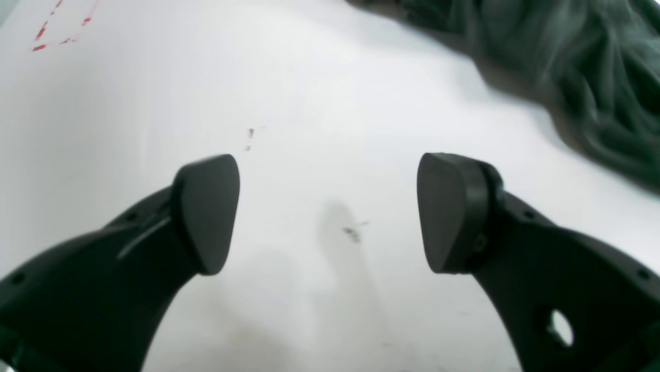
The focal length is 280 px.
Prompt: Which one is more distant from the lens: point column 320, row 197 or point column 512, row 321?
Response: point column 320, row 197

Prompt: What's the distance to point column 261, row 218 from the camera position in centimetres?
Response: 19.7 centimeters

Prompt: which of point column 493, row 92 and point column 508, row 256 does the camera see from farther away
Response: point column 493, row 92

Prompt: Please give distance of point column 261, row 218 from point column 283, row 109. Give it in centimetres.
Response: 10.1 centimeters

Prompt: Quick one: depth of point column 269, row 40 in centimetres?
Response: 29.2 centimeters

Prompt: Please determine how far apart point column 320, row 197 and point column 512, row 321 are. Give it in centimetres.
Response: 14.2 centimeters

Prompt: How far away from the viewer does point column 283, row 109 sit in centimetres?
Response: 24.3 centimeters

